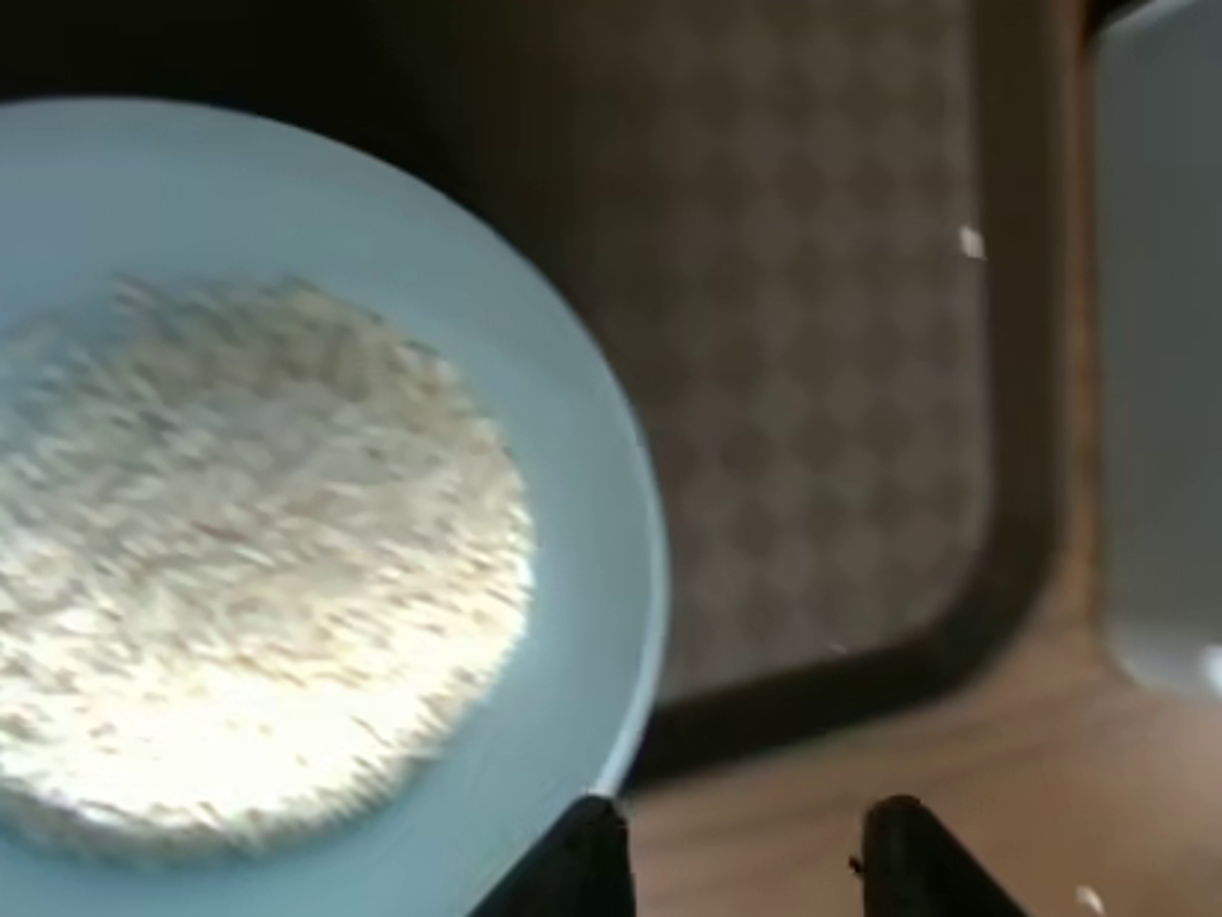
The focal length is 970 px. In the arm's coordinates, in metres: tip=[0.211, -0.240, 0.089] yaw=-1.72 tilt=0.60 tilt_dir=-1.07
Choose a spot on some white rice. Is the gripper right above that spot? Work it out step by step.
White rice: pixel (208, 530)
Going straight down, the gripper lands at: (497, 650)
Gap right in the picture ~ -0.045 m
Gap up in the picture ~ 0.023 m
Picture right, in the arm's axes = (cos(yaw), sin(yaw)) = (cos(-1.72), sin(-1.72)) = (-0.149, -0.989)
Picture up, in the arm's axes = (-sin(yaw), cos(yaw)) = (0.989, -0.149)
Move = gap right * picture right + gap up * picture up = -0.045 * (-0.149, -0.989) + 0.023 * (0.989, -0.149) = (0.029, 0.041) m
Target = tip + move = (0.211, -0.240) + (0.029, 0.041) = (0.240, -0.199) m
Length of the move = sqrt(0.029**2 + 0.041**2) = 0.050 m
Lined up (within 0.02 m)? 0.050 >= 0.02, so no
